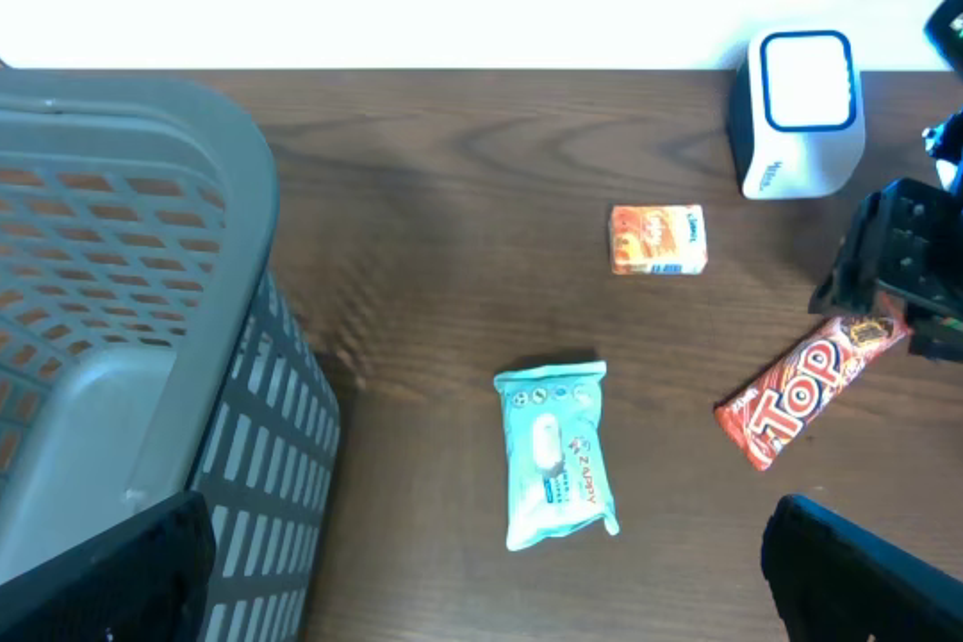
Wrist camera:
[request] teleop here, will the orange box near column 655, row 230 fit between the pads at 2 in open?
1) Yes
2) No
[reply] 2
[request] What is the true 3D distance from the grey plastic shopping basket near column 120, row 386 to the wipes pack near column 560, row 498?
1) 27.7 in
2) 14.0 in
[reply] 2
